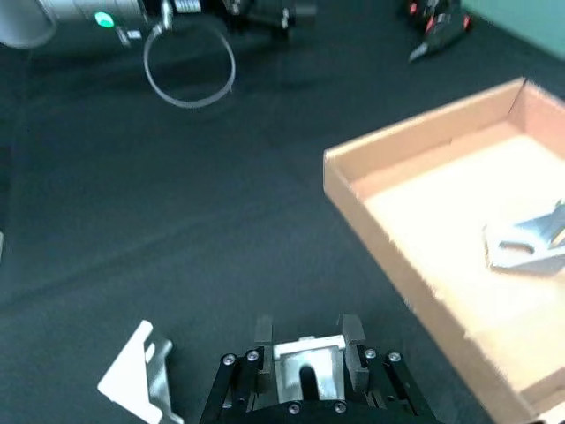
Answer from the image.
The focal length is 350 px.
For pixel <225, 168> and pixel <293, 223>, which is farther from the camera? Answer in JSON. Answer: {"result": "pixel <225, 168>"}
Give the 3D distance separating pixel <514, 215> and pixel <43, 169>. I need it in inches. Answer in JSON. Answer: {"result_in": 16.5}
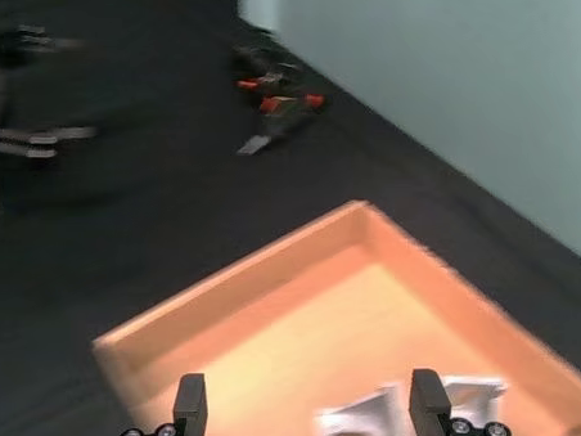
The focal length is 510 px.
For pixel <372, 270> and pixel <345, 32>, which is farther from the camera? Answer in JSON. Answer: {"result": "pixel <345, 32>"}
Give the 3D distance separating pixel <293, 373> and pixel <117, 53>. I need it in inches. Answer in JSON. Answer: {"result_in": 17.1}
